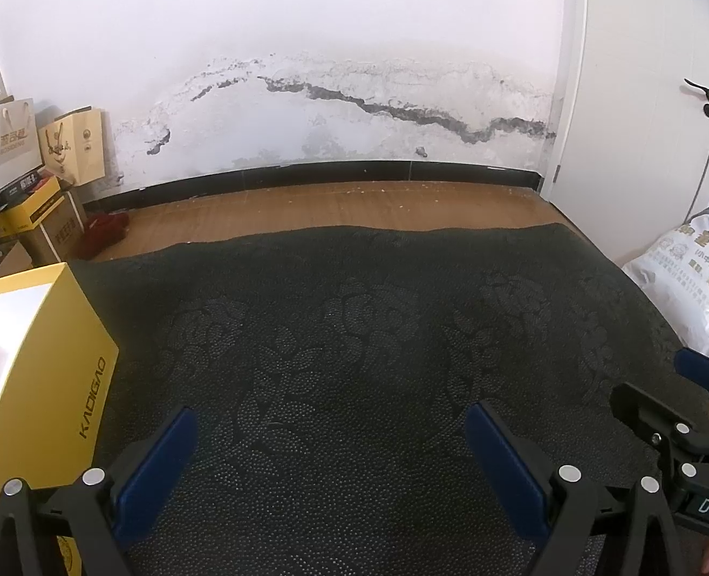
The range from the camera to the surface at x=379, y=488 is 0.185 meters.
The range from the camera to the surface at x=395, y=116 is 1.360 meters.
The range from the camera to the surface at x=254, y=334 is 0.276 meters.
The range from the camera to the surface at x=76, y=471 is 0.142 meters.
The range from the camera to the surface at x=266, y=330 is 0.281 meters.
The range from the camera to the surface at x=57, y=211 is 0.891 meters.
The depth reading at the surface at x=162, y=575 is 0.120 meters.
